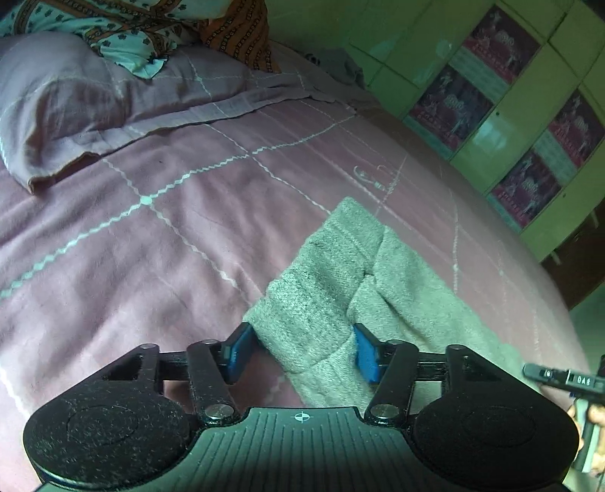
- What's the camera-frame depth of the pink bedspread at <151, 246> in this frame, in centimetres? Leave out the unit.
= 15.4
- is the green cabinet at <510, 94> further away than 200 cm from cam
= nope
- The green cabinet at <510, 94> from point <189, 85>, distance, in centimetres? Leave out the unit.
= 182.7
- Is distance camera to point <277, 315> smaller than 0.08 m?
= nope
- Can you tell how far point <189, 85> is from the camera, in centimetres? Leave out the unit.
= 29.2
